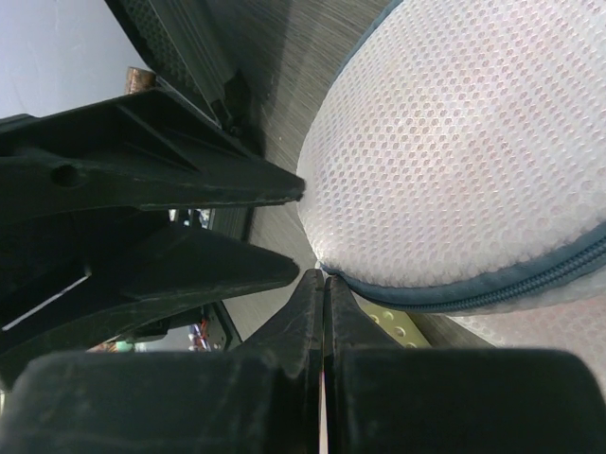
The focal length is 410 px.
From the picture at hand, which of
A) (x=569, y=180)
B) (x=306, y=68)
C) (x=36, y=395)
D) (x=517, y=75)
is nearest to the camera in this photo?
(x=36, y=395)

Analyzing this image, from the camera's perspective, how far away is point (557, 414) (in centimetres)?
3.0

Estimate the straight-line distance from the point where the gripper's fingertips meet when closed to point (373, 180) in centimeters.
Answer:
4.4

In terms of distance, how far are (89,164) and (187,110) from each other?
54 mm

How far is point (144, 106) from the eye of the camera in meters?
0.177

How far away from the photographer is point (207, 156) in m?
0.168

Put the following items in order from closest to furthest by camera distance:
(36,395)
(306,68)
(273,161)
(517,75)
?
(36,395) < (517,75) < (306,68) < (273,161)

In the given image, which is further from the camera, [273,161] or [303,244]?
[273,161]

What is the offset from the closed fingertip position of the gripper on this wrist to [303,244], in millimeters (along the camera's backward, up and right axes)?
(-288, 1, -7)

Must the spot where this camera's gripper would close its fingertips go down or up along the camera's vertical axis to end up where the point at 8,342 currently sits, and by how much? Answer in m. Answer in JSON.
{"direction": "down", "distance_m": 0.022}

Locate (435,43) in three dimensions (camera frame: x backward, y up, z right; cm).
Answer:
(-16.2, 7.5, 5.4)

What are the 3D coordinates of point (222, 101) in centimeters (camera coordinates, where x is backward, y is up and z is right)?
(-42.7, 12.8, -8.2)

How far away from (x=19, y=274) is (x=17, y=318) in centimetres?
2.3

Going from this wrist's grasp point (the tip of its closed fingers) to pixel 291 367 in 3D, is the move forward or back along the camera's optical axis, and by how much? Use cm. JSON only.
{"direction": "back", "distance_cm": 10.8}

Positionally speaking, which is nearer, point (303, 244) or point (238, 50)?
point (303, 244)

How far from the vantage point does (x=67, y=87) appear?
671 mm

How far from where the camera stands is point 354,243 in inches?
5.88

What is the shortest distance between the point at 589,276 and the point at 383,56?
0.401ft

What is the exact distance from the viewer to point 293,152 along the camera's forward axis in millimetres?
439

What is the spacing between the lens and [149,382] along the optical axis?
3.4 cm

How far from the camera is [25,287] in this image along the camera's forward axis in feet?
0.569

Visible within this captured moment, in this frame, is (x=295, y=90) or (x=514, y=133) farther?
(x=295, y=90)

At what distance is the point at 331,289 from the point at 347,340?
37 mm

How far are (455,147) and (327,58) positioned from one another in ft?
0.889

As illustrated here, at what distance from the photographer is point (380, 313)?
1.012 feet

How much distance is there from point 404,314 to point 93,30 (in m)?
0.625

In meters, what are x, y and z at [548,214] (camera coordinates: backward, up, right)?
(-0.111, 0.004, 0.070)
